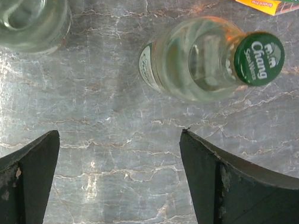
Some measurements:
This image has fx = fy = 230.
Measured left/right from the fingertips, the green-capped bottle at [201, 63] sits 5.1cm to the right.
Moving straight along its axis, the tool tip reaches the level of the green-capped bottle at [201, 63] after 3.0cm.
